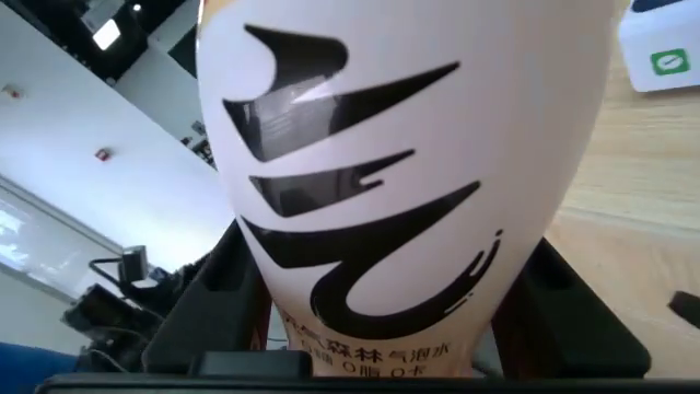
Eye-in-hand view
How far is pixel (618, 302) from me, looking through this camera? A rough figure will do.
The depth is 27 cm.

